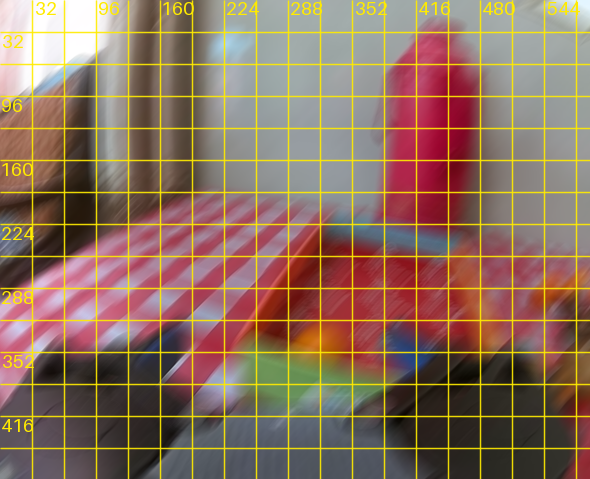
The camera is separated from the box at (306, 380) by 15.3 centimetres.
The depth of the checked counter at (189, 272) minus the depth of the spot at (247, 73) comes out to -23.5 centimetres.
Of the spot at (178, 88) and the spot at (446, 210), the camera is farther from the spot at (178, 88).
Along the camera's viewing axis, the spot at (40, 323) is 20.9 centimetres out.
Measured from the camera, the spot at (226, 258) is 37.1 centimetres away.
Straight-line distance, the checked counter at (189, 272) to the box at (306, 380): 22.2 centimetres.
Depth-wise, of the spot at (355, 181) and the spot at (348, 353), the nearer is the spot at (348, 353).
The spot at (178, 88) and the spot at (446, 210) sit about 63.5 centimetres from each other.
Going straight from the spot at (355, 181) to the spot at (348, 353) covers 41.2 centimetres.
